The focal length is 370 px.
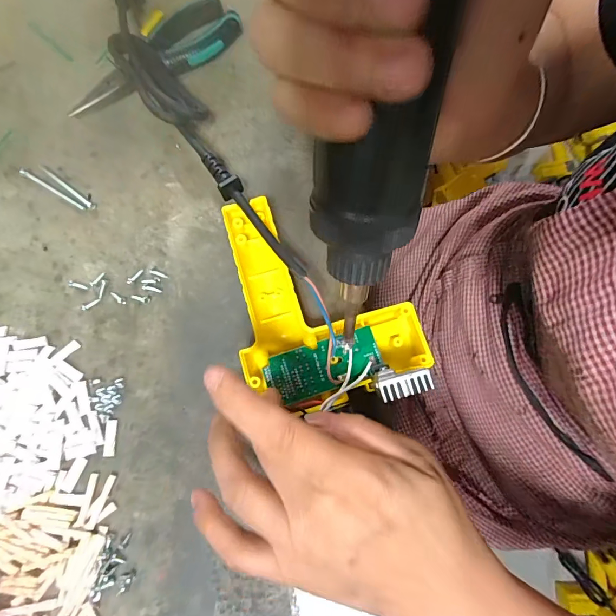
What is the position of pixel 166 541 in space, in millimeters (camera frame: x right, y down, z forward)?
(-89, 147, 236)

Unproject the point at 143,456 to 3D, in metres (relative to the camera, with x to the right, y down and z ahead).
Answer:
(-0.110, 0.099, 0.249)

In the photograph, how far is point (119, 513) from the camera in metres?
0.240

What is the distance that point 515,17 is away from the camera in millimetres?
112

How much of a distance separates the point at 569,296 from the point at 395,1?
0.681 ft

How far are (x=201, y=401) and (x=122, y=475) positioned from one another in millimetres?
68

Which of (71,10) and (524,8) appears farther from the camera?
(71,10)

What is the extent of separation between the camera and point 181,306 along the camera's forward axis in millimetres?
274

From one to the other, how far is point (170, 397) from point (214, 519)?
0.338ft

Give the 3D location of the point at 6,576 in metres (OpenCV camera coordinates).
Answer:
(-0.183, 0.163, 0.227)

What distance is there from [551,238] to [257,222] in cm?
18.9

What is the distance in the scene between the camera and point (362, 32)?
3.55 inches

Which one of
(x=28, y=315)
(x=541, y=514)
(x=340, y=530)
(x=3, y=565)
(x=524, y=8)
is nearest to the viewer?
(x=524, y=8)

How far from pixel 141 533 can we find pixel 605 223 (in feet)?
1.089

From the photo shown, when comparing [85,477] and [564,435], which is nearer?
[85,477]

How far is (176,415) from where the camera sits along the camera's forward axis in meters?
0.255

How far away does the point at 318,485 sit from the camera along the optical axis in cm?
15.4

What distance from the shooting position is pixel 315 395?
24.1cm

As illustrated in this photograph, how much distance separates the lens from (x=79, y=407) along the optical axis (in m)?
0.254

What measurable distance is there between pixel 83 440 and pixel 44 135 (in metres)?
0.254

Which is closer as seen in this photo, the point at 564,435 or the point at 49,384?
the point at 49,384

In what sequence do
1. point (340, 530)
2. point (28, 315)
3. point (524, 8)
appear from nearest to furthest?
point (524, 8) → point (340, 530) → point (28, 315)

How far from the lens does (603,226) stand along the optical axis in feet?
0.683
